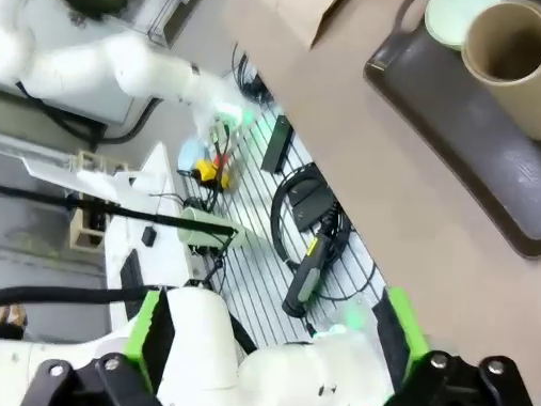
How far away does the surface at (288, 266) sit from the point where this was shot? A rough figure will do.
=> about 82 cm
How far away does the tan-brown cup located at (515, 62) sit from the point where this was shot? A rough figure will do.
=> about 33 cm
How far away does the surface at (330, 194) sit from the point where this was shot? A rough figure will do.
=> about 76 cm
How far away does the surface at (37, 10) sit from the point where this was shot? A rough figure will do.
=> about 325 cm
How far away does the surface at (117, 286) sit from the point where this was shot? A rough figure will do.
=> about 138 cm
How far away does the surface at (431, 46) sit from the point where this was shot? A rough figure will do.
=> about 50 cm
